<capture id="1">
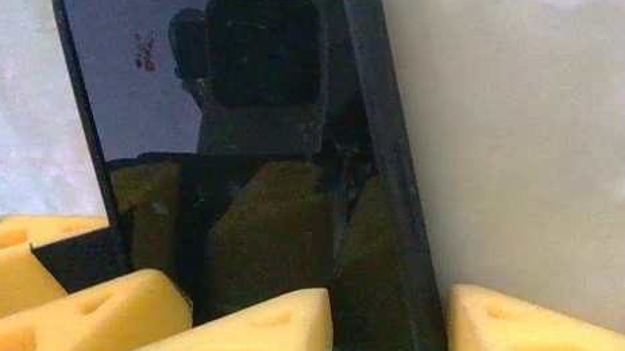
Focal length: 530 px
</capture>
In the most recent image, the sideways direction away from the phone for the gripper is right.
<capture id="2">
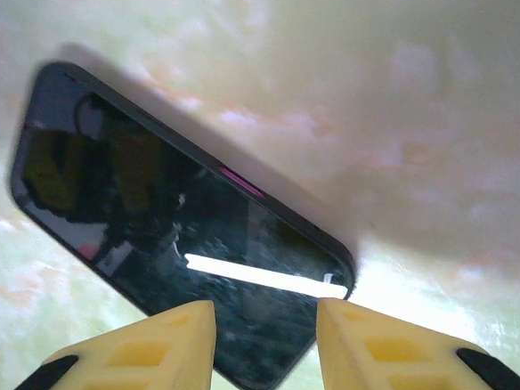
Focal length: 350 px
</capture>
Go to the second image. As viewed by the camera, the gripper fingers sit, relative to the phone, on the right.
